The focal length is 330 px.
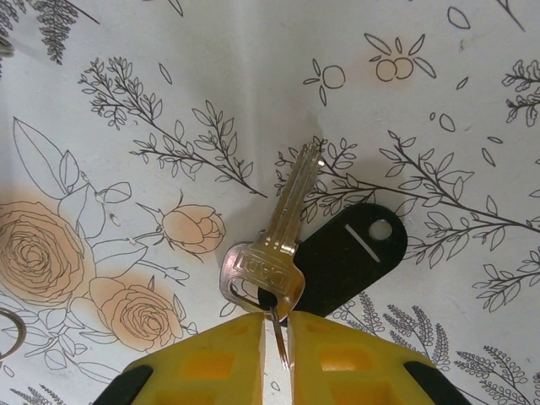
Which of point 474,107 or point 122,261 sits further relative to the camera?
point 122,261

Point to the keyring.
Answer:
(275, 329)

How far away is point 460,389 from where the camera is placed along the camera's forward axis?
10.4 cm

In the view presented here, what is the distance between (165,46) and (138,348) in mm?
98

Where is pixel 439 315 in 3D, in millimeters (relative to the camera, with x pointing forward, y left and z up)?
(98, -50, -34)

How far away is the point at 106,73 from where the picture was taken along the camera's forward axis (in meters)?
0.09

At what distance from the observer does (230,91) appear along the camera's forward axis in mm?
86

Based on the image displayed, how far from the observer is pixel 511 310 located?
9.5 centimetres

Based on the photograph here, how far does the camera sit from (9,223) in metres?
0.10

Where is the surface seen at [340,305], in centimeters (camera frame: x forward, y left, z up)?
(9.9, -2.0, -3.1)

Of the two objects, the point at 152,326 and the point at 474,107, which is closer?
the point at 474,107

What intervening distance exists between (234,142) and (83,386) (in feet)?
0.36

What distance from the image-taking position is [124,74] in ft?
0.29

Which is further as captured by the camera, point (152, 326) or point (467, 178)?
point (152, 326)

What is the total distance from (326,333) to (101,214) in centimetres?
7.4

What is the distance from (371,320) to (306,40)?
0.08m

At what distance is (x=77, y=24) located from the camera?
0.09 meters

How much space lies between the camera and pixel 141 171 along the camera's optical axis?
0.10 m
